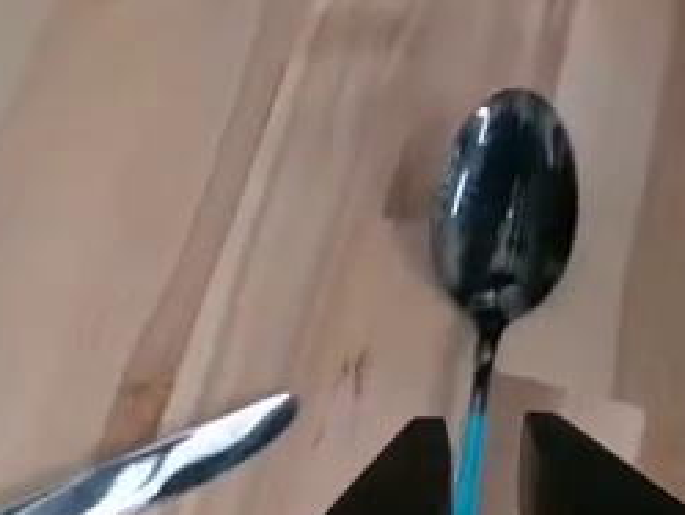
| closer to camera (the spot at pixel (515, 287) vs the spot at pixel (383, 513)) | spot at pixel (383, 513) |
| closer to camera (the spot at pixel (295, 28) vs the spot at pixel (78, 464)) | spot at pixel (78, 464) |
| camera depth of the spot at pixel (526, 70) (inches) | 11.4 |
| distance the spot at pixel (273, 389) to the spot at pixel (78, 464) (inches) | 2.3 |
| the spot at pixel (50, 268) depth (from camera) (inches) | 10.9 |
